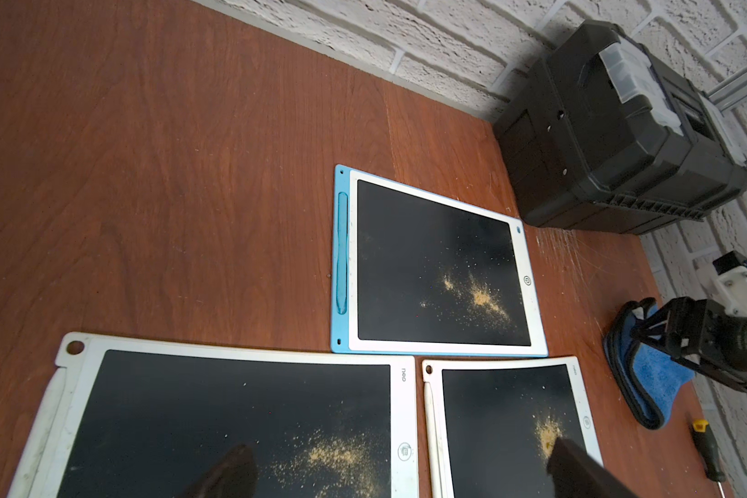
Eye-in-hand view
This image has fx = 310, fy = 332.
- the blue-edged tablet near <440, 266> observed depth: 35.6cm.
- left or right from the gripper to the blue-edged tablet near <440, 266>: Right.
